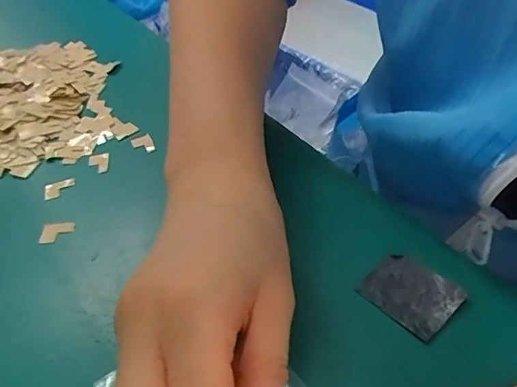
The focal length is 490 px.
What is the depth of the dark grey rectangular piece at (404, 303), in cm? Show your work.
Edges: (375, 266), (449, 319)
True size ≈ 4.1 cm
Size in the image = √((449 - 375)² + (319 - 266)²) = 91 px
Distance from the camera = focal length × true size / size in the image = 490 × 4.1 / 91 = 22.1 cm
